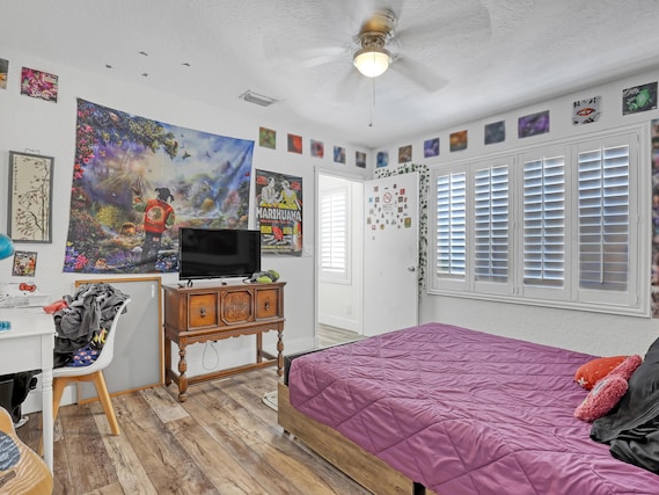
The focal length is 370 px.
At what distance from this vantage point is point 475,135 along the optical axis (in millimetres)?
3987

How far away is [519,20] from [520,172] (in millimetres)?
1679

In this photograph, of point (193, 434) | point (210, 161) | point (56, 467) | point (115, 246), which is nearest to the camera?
point (56, 467)

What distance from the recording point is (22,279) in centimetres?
257

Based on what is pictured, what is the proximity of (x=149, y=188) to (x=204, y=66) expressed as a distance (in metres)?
1.10

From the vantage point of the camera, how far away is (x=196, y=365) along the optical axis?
3448 mm

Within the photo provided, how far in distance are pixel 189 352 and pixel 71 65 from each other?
249cm

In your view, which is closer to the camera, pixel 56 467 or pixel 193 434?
pixel 56 467

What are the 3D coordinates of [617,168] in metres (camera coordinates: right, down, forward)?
(2.33, -0.64, 3.08)

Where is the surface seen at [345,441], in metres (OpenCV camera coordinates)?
(0.08, 0.99, 1.92)

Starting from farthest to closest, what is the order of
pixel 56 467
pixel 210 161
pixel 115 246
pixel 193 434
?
pixel 210 161, pixel 115 246, pixel 193 434, pixel 56 467

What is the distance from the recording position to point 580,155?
129 inches

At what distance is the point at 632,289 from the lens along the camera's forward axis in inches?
118

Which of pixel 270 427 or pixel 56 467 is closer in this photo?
pixel 56 467

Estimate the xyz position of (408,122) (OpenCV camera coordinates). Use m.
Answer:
(0.84, -1.34, 4.02)

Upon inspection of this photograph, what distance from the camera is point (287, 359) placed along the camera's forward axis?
235 cm

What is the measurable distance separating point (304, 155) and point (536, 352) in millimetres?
3003

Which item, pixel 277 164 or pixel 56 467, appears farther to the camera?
pixel 277 164

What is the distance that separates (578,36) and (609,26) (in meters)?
0.16

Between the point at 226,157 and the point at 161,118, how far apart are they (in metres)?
0.65

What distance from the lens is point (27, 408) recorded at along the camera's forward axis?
2590mm

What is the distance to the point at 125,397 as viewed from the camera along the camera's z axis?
9.72 feet

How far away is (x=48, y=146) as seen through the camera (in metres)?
2.68
